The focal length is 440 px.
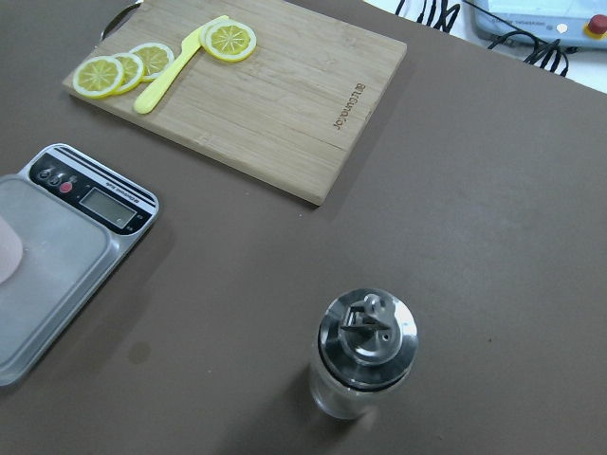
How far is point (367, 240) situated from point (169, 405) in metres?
0.231

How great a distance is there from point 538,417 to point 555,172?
250 millimetres

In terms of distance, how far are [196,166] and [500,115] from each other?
344mm

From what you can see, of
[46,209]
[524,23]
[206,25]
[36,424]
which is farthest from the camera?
[524,23]

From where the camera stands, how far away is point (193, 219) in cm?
44.0

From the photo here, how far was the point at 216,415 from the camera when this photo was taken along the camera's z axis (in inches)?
14.24

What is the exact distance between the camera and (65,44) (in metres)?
0.542

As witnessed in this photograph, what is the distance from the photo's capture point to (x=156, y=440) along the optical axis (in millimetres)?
354

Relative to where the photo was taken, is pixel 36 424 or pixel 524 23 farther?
pixel 524 23

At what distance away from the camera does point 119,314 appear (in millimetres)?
398

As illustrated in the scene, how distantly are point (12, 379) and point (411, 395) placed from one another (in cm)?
32.5

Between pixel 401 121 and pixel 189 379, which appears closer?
pixel 189 379

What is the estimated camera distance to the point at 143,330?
0.392 m

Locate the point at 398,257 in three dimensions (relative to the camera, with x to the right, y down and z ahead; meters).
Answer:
(0.091, 0.030, 0.424)

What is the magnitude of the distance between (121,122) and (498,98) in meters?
0.431

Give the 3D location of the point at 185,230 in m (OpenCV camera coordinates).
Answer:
(-0.118, 0.005, 0.434)

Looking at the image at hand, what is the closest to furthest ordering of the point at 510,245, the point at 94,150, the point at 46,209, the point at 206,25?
the point at 46,209, the point at 510,245, the point at 94,150, the point at 206,25

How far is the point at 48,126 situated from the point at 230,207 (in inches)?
9.17

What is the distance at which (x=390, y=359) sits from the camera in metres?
0.220

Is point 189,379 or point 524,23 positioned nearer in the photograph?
point 189,379

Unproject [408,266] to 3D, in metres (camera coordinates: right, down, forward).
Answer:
(0.099, 0.039, 0.420)

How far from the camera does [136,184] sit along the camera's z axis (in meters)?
0.433

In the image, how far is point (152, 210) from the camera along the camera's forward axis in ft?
1.377
